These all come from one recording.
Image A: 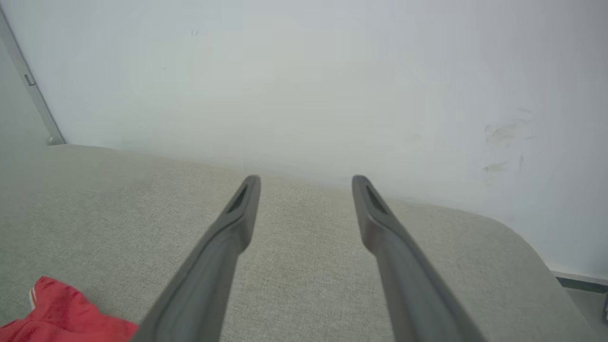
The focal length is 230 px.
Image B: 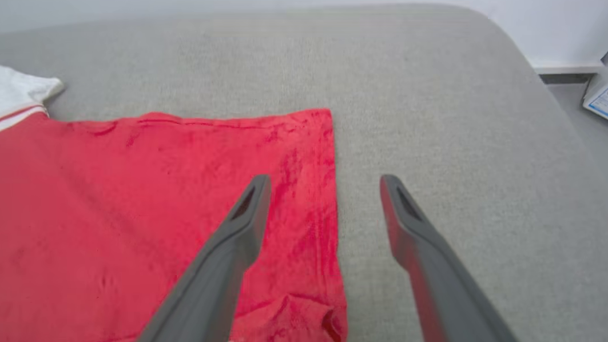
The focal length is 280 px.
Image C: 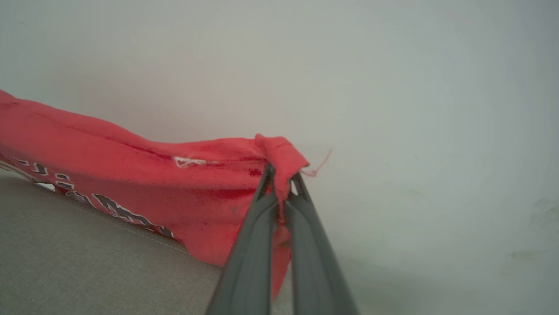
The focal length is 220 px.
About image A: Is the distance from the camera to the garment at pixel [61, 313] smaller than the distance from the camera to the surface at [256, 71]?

Yep.

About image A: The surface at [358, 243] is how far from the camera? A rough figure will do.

34 centimeters.

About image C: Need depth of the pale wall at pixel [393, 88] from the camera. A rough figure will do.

24 centimeters.

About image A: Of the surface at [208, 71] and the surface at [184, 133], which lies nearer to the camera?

The surface at [208, 71].

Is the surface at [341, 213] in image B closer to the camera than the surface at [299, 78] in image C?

Yep.

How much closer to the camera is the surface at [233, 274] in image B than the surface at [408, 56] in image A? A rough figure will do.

40 centimeters.

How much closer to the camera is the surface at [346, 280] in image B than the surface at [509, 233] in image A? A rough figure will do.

21 centimeters.

